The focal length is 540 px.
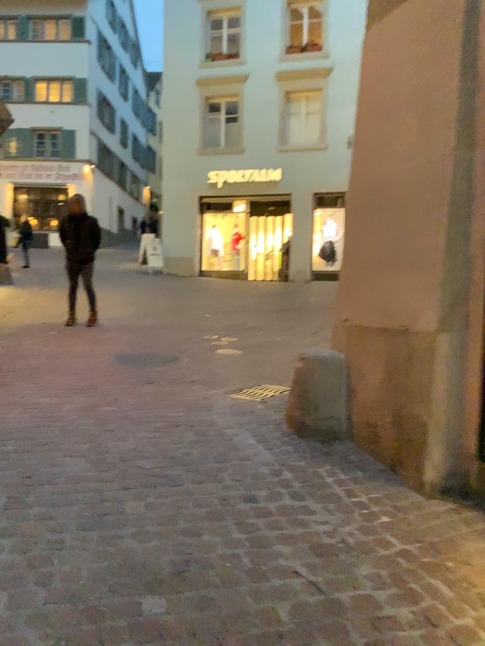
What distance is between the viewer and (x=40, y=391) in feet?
13.1

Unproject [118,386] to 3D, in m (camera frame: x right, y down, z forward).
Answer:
(-0.96, 0.55, 4.19)

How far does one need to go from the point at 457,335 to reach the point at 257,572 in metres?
1.47

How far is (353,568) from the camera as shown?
2.02 meters

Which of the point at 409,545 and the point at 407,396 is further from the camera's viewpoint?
the point at 407,396

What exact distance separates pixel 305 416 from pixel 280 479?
65cm

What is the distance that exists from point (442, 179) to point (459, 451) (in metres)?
1.36

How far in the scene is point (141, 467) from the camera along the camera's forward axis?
107 inches

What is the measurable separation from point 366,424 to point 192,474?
42.5 inches

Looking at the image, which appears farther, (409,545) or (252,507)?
(252,507)

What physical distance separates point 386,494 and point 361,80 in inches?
95.8

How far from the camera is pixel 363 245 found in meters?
3.21

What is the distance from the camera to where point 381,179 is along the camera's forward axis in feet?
10.2

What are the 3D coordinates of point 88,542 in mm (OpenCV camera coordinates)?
(-584, 865, 2041)

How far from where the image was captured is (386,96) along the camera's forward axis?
3109mm

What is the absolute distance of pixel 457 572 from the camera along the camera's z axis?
79.9 inches

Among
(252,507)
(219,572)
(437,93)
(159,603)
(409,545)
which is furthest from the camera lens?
(437,93)

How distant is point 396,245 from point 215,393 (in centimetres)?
183

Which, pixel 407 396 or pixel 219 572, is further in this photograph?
pixel 407 396

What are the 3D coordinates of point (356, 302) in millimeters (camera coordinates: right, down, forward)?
(692, -79, 3230)

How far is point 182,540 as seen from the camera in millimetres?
2107

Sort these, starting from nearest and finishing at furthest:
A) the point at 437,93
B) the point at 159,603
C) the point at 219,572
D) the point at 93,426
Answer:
the point at 159,603 → the point at 219,572 → the point at 437,93 → the point at 93,426

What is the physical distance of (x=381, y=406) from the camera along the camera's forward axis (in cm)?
300
